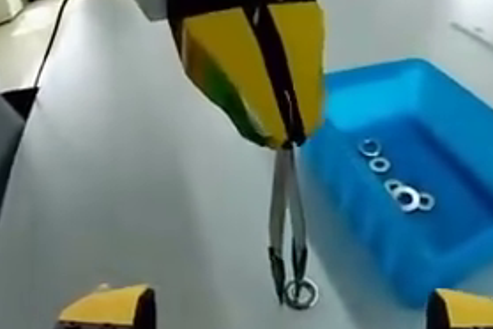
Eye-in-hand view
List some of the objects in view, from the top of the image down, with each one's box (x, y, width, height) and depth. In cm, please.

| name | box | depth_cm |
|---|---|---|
| metal ring | [392, 184, 29, 30] | 23.7 |
| metal ring | [284, 278, 36, 33] | 18.5 |

